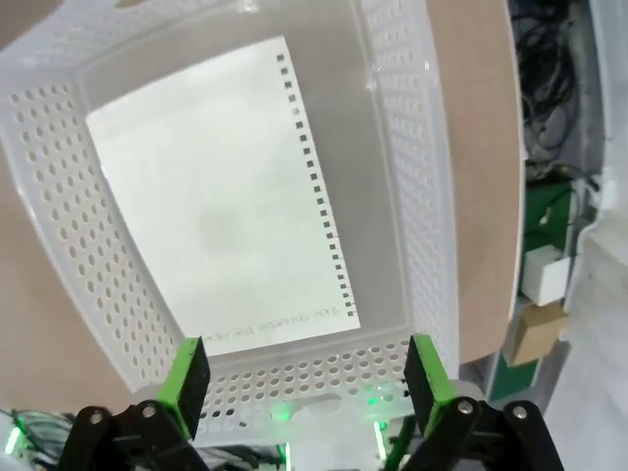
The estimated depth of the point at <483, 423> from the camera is 83 millimetres.
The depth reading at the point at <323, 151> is 216 millimetres.
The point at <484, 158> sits 222 millimetres from the camera.
